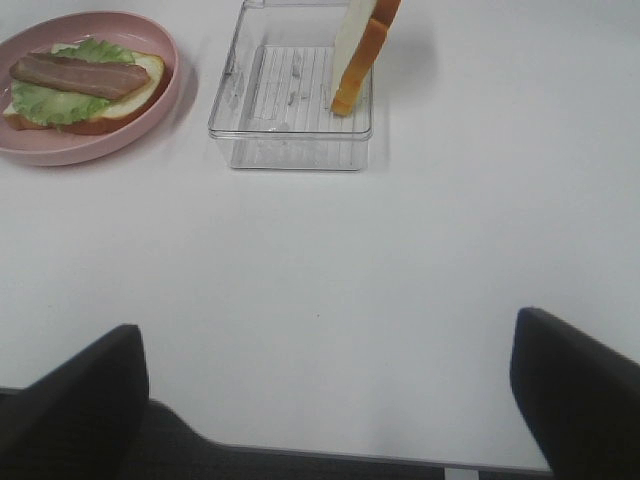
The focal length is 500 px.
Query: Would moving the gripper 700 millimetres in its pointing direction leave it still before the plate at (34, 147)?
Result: no
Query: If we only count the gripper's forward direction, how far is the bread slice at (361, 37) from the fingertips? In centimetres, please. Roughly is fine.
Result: about 31 centimetres
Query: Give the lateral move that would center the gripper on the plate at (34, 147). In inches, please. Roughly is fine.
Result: 10 inches left
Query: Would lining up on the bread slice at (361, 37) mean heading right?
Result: yes
